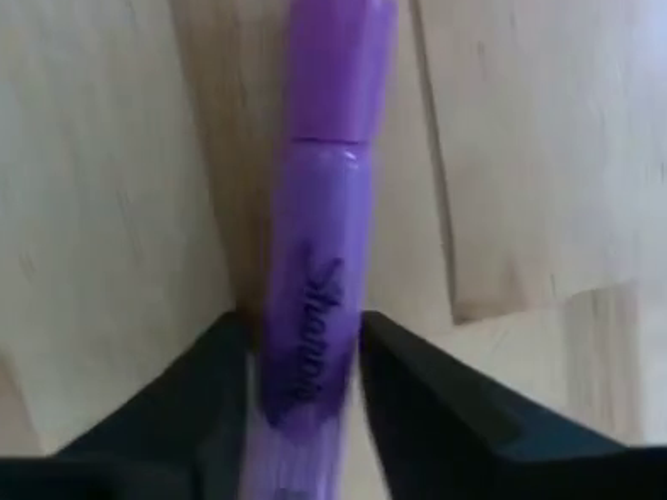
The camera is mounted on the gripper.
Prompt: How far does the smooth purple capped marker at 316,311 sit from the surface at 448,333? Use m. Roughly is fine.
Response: roughly 0.04 meters

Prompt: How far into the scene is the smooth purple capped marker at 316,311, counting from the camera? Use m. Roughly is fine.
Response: 0.09 meters, roughly.

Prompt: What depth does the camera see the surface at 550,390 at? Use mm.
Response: The depth is 137 millimeters.

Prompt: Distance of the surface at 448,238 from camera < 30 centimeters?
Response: yes

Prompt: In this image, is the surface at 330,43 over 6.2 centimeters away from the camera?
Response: yes

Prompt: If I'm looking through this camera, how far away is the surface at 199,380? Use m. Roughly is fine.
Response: I'd estimate 0.07 meters.

